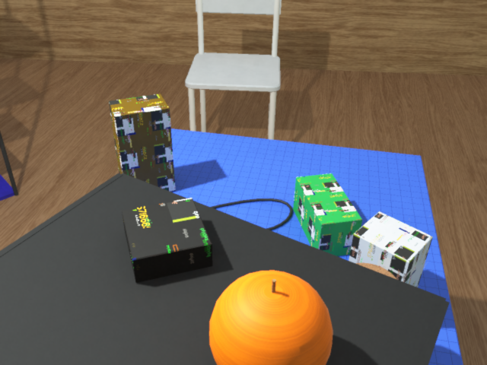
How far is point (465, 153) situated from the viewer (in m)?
2.69

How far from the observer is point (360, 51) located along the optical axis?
3583 millimetres

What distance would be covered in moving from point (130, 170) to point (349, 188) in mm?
409

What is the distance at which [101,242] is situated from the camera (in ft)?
1.55

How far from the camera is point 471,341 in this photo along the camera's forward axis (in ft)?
5.43

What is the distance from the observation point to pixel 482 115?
3088 millimetres

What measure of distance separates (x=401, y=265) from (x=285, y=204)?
313 mm

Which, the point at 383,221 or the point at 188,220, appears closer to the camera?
the point at 188,220

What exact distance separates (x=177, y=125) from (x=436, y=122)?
1.55 m

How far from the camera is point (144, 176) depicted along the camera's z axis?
0.89 meters

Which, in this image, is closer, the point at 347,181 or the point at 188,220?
the point at 188,220

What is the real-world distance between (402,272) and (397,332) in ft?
0.80

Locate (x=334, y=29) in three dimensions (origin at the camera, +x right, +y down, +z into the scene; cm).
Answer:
(64.1, -108.2, 350.5)

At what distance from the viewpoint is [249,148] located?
3.505 ft

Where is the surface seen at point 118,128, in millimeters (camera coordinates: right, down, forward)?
(-206, -90, 819)

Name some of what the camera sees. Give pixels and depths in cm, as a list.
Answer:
- box (167, 239): 43.5 cm

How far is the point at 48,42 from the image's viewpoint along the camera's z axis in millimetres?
3678

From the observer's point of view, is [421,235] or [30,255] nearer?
[30,255]
